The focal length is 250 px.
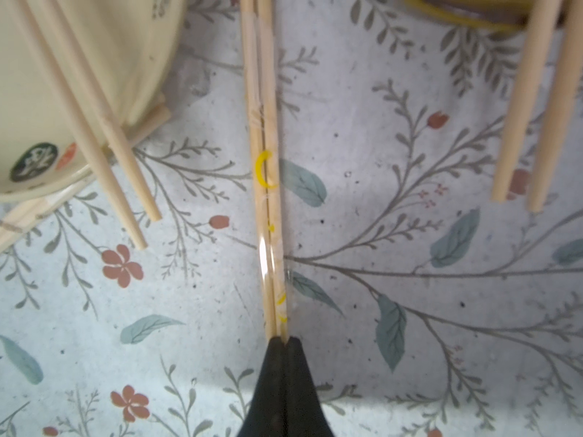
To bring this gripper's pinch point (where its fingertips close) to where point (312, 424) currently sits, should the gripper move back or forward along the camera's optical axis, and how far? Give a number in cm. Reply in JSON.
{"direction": "back", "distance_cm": 3.6}

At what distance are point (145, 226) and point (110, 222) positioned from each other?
0.053ft

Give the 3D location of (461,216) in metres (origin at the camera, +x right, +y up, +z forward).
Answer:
(0.061, 0.001, 0.090)

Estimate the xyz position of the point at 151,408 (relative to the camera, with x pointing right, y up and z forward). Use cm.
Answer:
(-6.6, -8.3, 11.4)

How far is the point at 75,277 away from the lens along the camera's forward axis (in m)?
0.107

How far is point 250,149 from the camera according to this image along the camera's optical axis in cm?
9.2

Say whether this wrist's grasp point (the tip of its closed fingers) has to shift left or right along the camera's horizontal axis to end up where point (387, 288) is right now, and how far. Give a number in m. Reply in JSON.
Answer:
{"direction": "right", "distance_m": 0.039}

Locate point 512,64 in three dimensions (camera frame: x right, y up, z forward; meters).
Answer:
(0.073, 0.047, 0.082)

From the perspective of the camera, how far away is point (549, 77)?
0.081 metres

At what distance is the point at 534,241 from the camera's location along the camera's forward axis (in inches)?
3.54

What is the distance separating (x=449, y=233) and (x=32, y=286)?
0.588 feet

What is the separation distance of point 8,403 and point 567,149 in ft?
0.860

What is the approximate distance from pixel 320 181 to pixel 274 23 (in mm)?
55

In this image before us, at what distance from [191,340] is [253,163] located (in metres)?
0.077

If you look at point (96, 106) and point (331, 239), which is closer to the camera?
point (96, 106)

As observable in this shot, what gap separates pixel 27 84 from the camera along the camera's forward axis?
91mm

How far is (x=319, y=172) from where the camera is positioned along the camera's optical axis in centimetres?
9.2

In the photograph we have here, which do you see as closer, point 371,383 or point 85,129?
point 85,129

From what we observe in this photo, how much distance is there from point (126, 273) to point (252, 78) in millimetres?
92

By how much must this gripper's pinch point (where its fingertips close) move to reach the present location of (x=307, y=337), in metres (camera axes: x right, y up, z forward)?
(0.009, 0.003, 0.007)

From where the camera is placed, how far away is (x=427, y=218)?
91 millimetres

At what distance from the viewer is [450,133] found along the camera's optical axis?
0.283 ft

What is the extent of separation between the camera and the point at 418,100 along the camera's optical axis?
85 mm

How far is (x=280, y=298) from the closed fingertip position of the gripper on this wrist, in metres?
0.020
